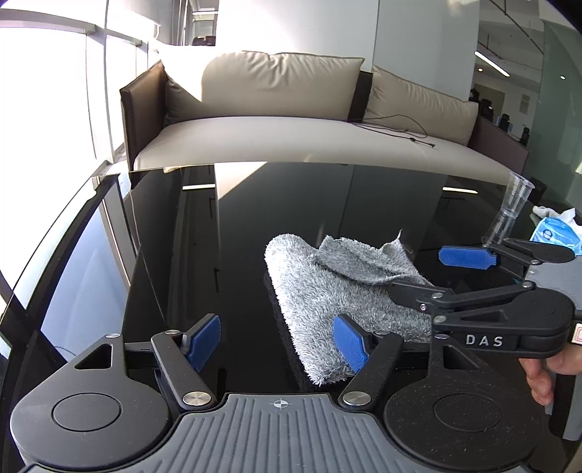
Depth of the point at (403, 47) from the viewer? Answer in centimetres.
122.2 centimetres.

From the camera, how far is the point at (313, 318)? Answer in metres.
0.175 metres.

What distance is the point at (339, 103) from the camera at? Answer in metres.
1.185 metres.

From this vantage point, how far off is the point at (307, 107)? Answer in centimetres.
112.8 centimetres.

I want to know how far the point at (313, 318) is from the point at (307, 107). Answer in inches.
47.4 inches.

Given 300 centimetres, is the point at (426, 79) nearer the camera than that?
Yes.

